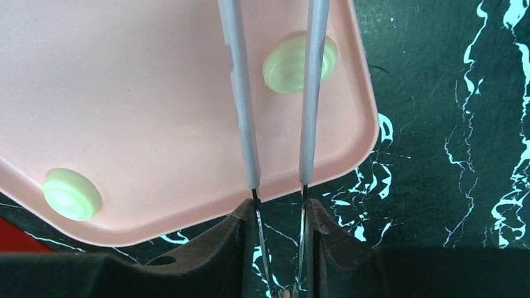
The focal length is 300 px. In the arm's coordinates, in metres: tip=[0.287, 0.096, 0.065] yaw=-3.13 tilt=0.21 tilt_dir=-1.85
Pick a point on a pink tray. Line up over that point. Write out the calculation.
Pink tray: at (118, 108)
Spot straight below the gripper: (277, 147)
Offset right in the image ≈ -0.086 m
Offset up in the image ≈ 0.031 m
Image right, in the arm's axes = (cos(yaw), sin(yaw)) = (cos(-3.13), sin(-3.13)) = (-1.000, -0.012)
Image up, in the arm's axes = (-sin(yaw), cos(yaw)) = (0.012, -1.000)
Move = offset right × image right + offset up × image up = -0.086 × (-1.000, -0.012) + 0.031 × (0.012, -1.000) = (0.086, -0.030) m
Goal = tip + move = (0.287, 0.096) + (0.086, -0.030) = (0.373, 0.066) m
Length of the move = √(0.086² + (-0.030)²) = 0.091 m
Lined up before moving (within 0.02 m)? 0.091 ≥ 0.02, so no
